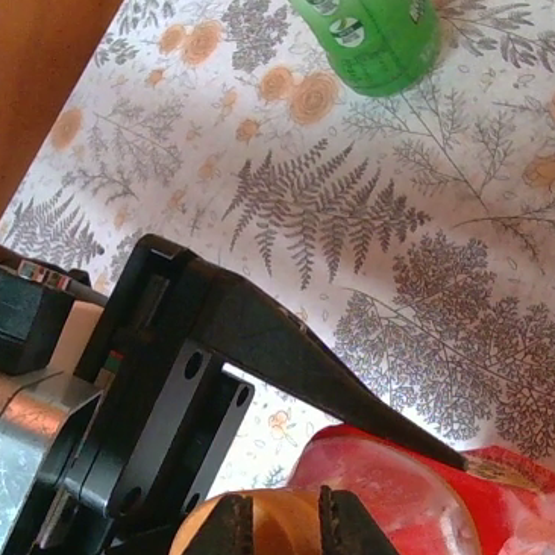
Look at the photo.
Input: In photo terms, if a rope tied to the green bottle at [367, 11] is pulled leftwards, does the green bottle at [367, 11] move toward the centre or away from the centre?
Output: toward the centre
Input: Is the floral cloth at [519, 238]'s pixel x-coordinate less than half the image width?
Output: no
